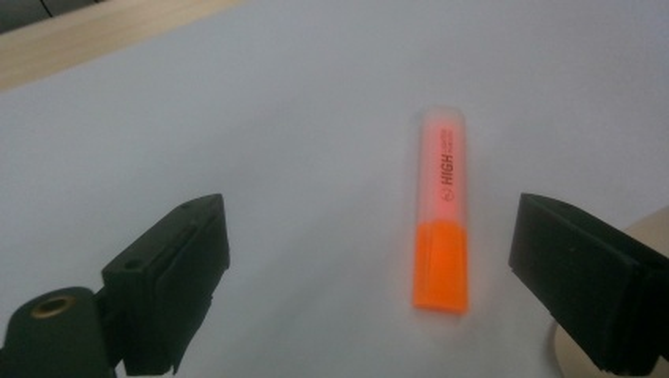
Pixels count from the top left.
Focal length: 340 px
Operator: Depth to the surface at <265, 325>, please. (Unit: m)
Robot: 0.154 meters.
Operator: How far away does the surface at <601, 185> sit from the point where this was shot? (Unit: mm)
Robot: 199 millimeters.
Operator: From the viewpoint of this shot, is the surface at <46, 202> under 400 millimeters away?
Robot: Yes.
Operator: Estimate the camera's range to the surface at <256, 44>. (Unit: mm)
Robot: 248 millimeters.
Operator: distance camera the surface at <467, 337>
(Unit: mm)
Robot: 154 millimeters.
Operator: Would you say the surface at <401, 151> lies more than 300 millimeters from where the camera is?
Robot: No.
